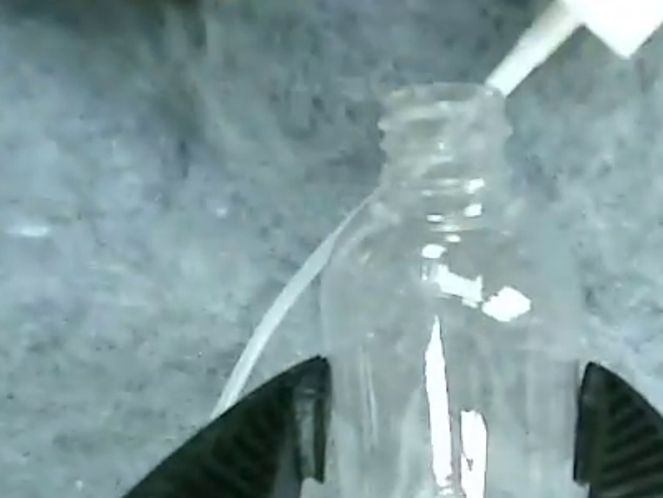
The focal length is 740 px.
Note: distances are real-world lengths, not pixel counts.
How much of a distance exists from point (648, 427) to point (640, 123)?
5.2 cm

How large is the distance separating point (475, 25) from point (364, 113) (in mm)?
24

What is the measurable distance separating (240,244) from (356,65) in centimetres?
3.9

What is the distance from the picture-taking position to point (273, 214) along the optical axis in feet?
0.45

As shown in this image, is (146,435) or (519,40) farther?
(146,435)

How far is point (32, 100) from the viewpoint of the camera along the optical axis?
0.440 ft

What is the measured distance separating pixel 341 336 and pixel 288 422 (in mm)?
27

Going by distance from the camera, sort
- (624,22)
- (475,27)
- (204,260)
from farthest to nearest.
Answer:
(204,260) > (475,27) > (624,22)

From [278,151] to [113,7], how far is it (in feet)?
0.12

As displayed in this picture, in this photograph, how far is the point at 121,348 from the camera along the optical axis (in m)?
0.15

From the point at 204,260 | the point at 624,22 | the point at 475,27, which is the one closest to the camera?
the point at 624,22

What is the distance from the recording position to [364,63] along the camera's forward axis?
0.12 m

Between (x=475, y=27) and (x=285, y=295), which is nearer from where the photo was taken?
(x=475, y=27)

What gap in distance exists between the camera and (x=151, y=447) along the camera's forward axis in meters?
0.16

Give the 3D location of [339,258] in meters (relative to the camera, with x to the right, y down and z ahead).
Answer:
(0.002, 0.002, 0.137)

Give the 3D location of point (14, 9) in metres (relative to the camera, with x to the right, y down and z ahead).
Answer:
(-0.052, -0.039, 0.129)

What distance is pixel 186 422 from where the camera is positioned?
0.513ft

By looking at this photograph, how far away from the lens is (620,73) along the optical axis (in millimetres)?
121

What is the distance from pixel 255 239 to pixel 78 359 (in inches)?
1.76

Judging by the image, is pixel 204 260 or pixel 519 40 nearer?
pixel 519 40

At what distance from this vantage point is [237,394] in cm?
15.3

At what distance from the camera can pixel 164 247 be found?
0.14m

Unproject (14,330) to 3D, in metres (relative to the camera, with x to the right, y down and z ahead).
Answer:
(-0.061, 0.016, 0.152)
